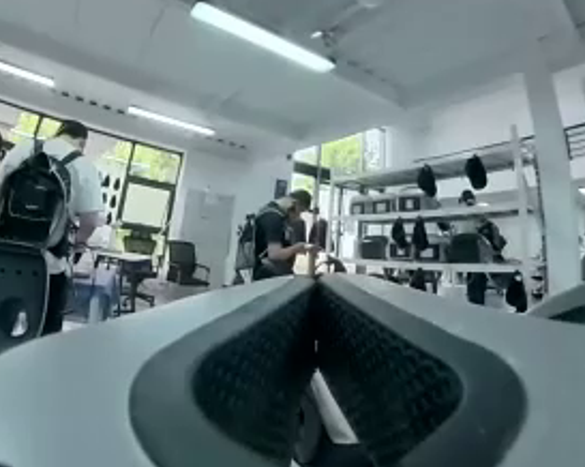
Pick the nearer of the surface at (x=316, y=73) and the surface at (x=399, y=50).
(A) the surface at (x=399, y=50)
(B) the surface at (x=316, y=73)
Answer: (A)
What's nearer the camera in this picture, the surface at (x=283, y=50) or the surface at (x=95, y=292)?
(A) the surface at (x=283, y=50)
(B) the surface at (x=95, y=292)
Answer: (B)
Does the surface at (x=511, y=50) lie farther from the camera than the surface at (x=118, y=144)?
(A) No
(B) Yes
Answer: (A)
